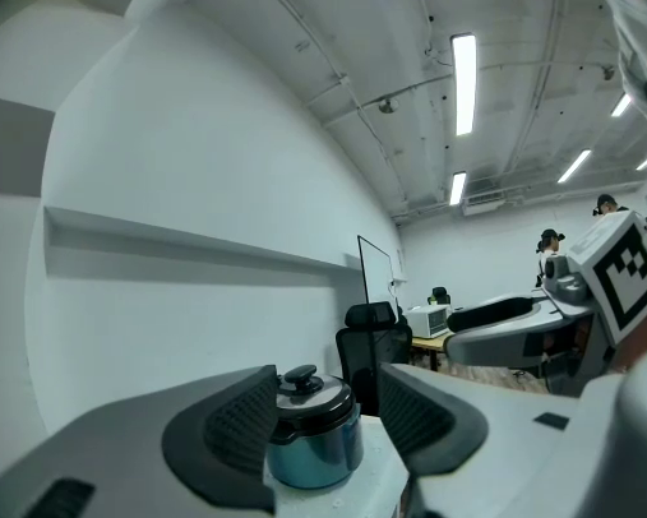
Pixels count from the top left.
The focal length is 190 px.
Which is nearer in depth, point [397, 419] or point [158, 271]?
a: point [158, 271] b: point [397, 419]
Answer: b
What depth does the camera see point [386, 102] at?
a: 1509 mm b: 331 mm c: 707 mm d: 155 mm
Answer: a
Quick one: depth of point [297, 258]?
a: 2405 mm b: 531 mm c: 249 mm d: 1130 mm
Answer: d
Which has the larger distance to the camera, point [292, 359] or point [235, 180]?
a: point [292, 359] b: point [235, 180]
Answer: a
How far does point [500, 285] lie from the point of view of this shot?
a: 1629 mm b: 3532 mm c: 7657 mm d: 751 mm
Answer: b
